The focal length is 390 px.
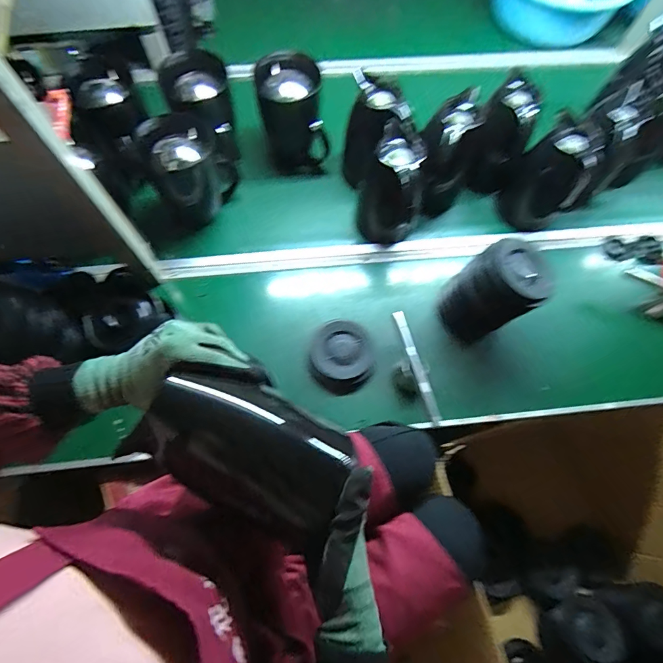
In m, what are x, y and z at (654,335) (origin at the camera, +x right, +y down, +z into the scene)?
(0.603, 0.007, 0.728)

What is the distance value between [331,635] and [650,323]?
0.78 metres

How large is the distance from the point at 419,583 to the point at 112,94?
0.92 metres

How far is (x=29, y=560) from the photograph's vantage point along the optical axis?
0.24m

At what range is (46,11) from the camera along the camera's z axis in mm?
736

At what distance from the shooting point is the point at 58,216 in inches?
23.75

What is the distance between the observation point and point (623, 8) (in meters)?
0.88

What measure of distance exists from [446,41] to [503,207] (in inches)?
27.50

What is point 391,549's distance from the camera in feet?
1.75

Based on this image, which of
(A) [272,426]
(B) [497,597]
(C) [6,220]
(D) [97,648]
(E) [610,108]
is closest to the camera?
(D) [97,648]

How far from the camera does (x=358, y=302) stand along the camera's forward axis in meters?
0.74

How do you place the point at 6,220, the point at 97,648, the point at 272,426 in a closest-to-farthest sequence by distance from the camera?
the point at 97,648, the point at 272,426, the point at 6,220

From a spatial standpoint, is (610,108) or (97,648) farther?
(610,108)

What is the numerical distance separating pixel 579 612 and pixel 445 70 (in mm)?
1208

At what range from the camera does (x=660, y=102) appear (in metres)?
0.70

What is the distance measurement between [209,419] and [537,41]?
122.6 cm

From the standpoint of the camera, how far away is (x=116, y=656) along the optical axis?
9.25 inches

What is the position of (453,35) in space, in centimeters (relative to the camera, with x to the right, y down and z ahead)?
(35.7, -86.5, 113.7)

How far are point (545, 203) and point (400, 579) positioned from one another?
69.8 centimetres

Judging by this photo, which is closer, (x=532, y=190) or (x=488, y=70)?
(x=532, y=190)

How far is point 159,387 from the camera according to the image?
1.159 feet

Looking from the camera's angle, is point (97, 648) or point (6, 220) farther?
point (6, 220)

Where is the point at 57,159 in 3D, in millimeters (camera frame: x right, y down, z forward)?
(-344, -215, 489)
